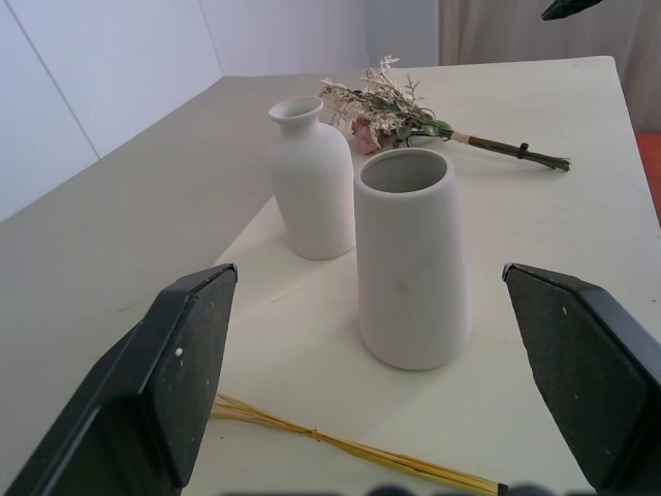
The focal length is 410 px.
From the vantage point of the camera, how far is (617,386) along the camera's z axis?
6.3cm

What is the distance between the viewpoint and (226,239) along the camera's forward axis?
448mm

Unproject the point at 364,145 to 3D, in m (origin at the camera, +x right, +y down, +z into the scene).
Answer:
(0.043, -0.138, 0.523)

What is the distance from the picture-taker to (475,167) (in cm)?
46.5

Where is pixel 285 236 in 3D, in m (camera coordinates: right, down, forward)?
(-0.048, -0.017, 0.432)

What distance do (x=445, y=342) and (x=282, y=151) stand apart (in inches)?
7.70

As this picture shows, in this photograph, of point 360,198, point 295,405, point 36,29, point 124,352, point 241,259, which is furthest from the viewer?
point 36,29

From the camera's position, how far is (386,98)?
1.692 feet

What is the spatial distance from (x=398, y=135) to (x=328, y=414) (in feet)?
1.150

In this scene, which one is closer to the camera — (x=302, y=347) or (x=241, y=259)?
(x=302, y=347)

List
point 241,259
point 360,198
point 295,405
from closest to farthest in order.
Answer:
point 360,198 < point 295,405 < point 241,259

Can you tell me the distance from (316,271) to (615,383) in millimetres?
323

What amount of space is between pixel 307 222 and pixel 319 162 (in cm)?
5.7

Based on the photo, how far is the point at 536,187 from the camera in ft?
1.370

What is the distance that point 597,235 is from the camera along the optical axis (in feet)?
1.149

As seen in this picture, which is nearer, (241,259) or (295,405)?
(295,405)

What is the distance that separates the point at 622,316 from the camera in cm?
6.9

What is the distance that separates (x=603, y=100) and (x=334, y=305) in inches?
19.06

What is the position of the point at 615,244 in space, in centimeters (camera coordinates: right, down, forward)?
(24.0, -0.6, 33.8)

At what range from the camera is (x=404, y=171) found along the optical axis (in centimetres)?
24.9

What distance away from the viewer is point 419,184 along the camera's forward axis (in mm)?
248

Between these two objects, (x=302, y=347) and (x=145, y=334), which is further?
(x=302, y=347)

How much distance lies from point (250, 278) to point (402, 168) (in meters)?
0.202
